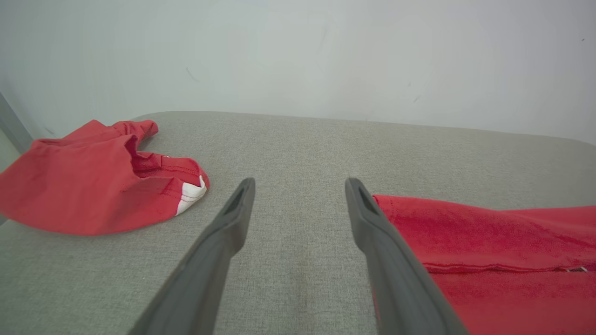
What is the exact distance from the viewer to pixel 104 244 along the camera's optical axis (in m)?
0.19

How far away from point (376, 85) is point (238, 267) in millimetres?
522

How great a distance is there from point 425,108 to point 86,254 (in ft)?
2.28

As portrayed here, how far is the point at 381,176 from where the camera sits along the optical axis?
277mm

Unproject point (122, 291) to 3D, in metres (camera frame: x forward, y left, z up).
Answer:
(0.165, 0.131, -0.100)

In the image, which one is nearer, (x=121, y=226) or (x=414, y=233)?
(x=121, y=226)

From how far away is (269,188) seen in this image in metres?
0.25

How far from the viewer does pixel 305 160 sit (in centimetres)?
29.5

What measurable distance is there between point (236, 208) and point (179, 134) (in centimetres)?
30.4

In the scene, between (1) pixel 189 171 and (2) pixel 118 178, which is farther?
(1) pixel 189 171

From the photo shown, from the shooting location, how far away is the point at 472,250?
0.20m

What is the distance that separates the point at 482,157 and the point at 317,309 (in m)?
0.34

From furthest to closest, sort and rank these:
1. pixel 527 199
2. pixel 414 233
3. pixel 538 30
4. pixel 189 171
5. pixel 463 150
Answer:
pixel 538 30
pixel 463 150
pixel 527 199
pixel 189 171
pixel 414 233

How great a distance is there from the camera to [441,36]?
1.621 ft

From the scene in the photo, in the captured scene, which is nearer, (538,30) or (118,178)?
(118,178)

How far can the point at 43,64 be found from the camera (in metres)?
0.51

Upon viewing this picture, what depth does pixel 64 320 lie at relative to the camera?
0.486 ft

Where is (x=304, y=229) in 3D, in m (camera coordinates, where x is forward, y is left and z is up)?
(0.212, -0.007, -0.065)

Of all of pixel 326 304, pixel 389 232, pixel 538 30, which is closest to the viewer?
pixel 389 232

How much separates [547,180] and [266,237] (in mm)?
392

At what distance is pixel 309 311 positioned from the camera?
16.3 cm

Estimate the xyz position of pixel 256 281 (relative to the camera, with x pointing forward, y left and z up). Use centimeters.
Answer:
(17.6, 3.1, -9.5)

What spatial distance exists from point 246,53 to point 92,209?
0.44 meters
